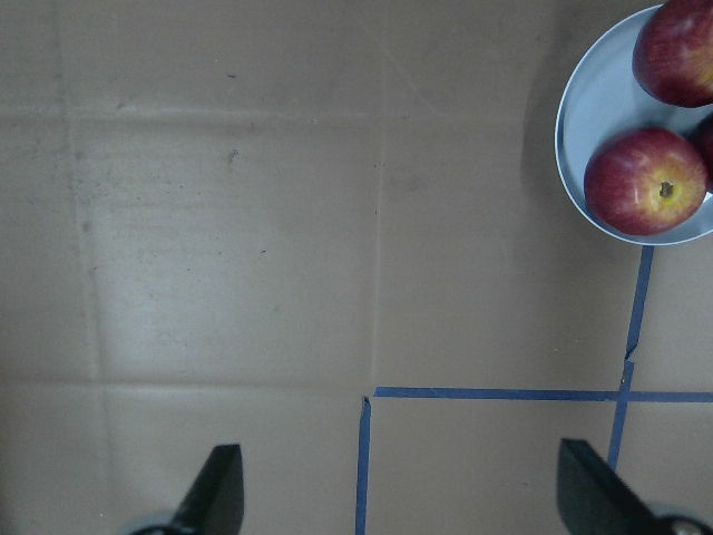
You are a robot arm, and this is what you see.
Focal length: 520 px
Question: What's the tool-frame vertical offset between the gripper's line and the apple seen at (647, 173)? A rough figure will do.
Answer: Move 103 millimeters up.

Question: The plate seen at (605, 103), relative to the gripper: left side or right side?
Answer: Right, as far as I can tell.

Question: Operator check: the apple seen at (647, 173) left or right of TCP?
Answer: Confirmed: right.

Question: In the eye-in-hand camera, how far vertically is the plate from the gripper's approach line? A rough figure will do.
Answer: The plate is 162 millimeters up.

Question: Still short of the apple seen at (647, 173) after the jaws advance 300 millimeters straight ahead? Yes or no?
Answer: No.

